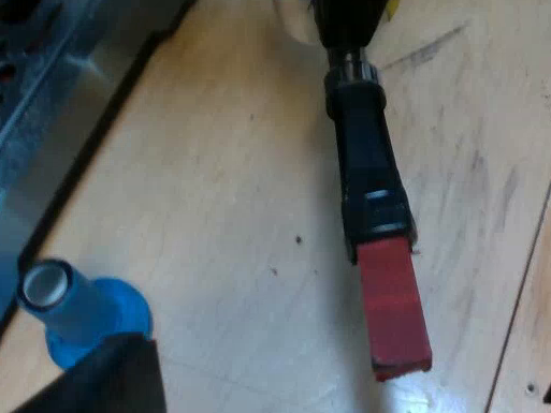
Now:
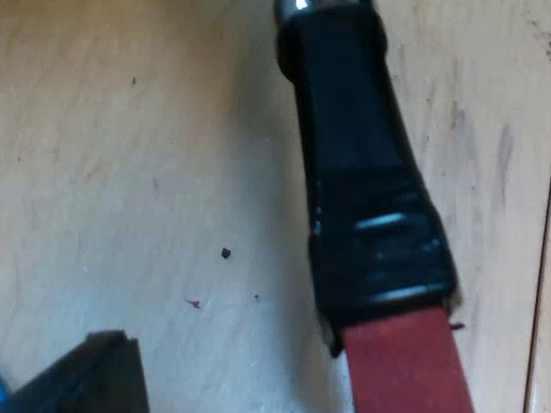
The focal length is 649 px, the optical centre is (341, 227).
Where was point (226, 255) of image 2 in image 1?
[298, 241]
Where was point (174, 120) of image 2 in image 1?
[275, 146]
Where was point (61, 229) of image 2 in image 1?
[193, 211]
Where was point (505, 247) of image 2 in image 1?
[499, 256]
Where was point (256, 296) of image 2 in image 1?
[315, 271]
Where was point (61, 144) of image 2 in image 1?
[199, 155]
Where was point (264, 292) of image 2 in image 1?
[321, 268]
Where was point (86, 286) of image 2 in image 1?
[205, 251]
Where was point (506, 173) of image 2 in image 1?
[508, 204]
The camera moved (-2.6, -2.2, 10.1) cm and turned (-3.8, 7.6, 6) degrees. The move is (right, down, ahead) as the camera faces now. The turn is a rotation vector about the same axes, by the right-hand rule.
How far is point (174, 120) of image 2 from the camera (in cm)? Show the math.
Match in image 1: (275, 146)
Lens distortion: small
Corrected for the turn = (275, 146) rotated by (3.8, -7.6, -6) degrees = (174, 112)
Shift in y = 112 - 120 = -8 px, too small to triangulate
Estimated depth ≈ 26.4 cm
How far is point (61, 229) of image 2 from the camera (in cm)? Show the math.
Match in image 1: (193, 211)
Lens distortion: small
Corrected for the turn = (193, 211) rotated by (3.8, -7.6, -6) degrees = (95, 187)
Shift in y = 187 - 229 = -42 px
Pixels from centre = 187 - 227 = -40 px
Depth = (focal length * move down - pixels from centre * move ahead) / shift = (649 * (-2.2) - (-40) * 10.1) / (-42) = (-1427.8 - (-404)) / (-42) = -1023.8 / (-42) = 24.4 cm
